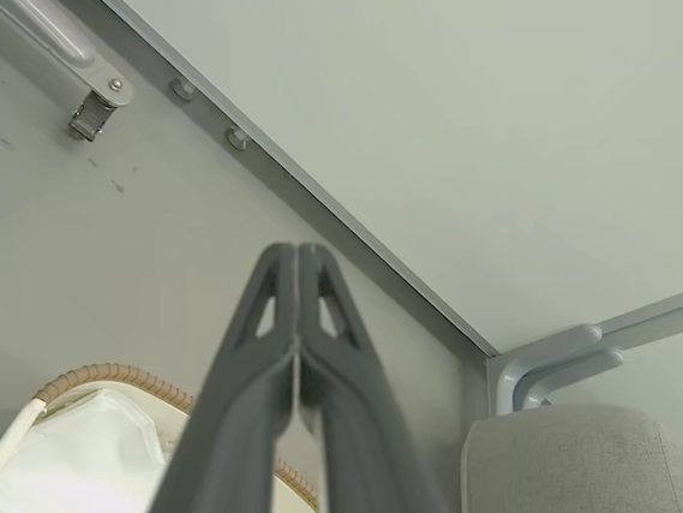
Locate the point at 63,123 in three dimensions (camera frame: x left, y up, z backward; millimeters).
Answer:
(311, 150, -616)

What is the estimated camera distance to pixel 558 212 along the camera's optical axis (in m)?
0.79

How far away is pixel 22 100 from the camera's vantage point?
589 mm

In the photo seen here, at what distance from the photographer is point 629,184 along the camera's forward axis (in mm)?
745

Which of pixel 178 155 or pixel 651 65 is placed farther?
pixel 178 155

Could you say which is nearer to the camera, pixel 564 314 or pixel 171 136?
pixel 171 136

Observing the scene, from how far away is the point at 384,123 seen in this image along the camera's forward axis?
0.73 m

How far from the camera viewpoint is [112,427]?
0.42 m

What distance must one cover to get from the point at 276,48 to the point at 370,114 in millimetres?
140

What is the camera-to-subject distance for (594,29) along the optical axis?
0.62 metres

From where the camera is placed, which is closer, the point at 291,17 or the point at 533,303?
the point at 291,17

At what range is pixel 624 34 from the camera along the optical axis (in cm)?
61.7

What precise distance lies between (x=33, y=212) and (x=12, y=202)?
0.02 metres

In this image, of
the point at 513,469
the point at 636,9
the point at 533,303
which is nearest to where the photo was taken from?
the point at 636,9

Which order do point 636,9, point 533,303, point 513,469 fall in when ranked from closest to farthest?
point 636,9 → point 513,469 → point 533,303

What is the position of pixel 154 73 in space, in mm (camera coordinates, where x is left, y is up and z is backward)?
(253, 249, -757)

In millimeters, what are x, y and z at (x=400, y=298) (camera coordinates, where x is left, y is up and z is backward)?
(-97, -68, -990)

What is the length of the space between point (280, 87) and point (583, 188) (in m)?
0.40

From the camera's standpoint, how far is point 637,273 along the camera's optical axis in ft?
2.76

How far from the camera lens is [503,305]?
0.92 metres

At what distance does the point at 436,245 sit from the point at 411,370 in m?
0.20

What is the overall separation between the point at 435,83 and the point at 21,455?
0.56m

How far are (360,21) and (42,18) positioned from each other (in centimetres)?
33.5
